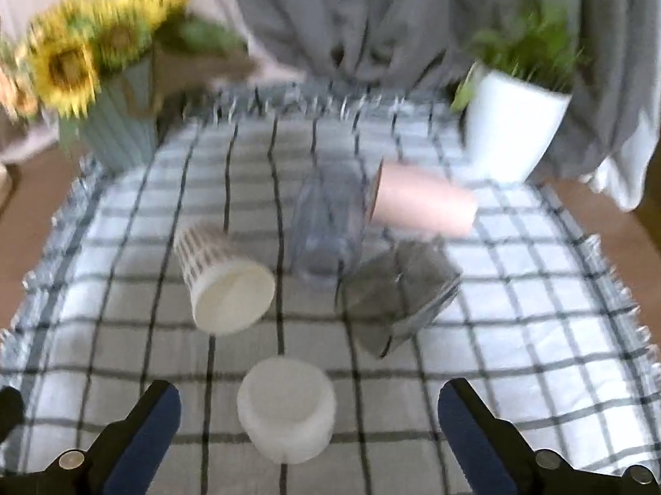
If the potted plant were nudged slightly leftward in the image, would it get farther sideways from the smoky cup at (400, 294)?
No
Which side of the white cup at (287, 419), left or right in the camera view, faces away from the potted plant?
Left
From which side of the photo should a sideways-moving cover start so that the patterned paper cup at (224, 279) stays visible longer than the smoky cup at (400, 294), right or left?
Right
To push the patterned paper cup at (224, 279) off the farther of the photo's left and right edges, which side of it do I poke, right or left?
Left
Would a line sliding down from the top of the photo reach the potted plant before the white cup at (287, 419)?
Yes
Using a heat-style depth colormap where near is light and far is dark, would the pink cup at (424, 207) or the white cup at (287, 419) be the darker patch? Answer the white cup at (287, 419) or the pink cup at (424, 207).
The pink cup
